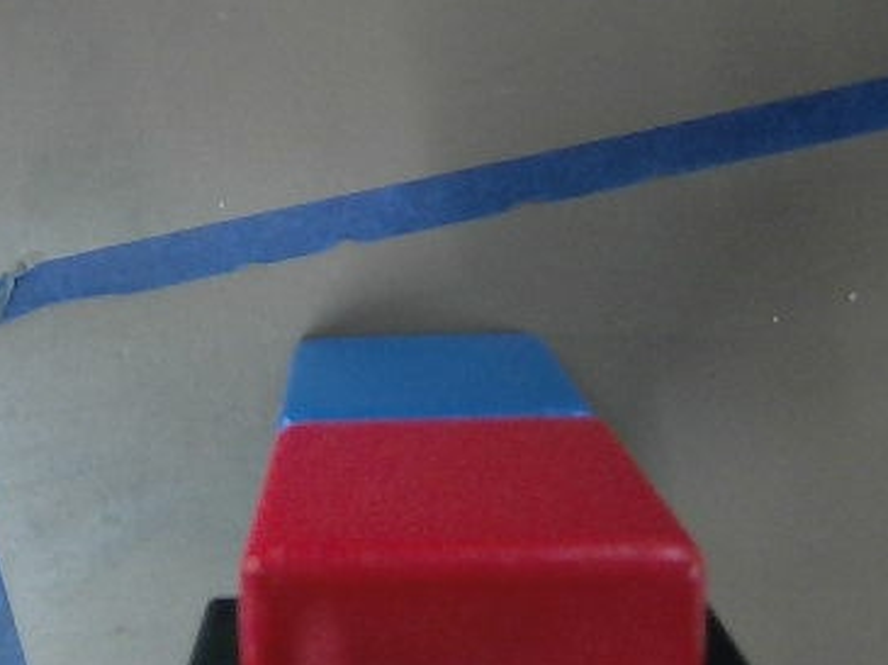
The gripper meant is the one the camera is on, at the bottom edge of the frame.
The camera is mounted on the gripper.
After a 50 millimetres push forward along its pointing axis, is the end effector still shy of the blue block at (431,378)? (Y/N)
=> N
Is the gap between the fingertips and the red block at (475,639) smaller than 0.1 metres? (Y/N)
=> Y
